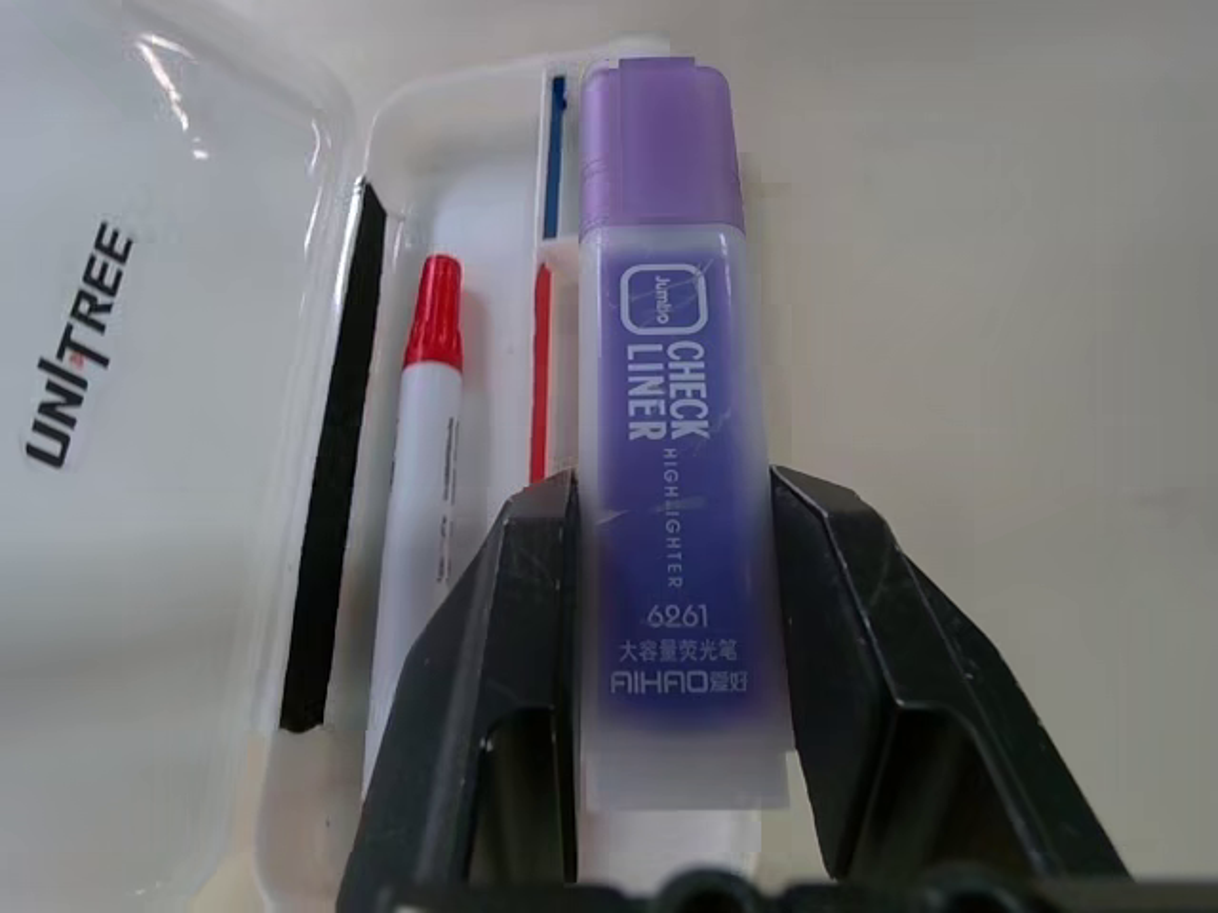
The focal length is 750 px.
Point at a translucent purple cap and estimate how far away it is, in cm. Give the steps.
Position in the image: (661, 149)
Opposite edges: (582, 147), (734, 142)
Size in the image = sqrt((734 - 582)^2 + (147 - 142)^2) = 152 px
True size ≈ 2.2 cm
Distance = focal length * true size / size in the image = 750 * 2.2 / 152 = 10.9 cm
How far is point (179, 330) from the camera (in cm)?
15.9
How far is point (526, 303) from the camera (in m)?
0.182
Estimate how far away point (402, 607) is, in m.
0.153
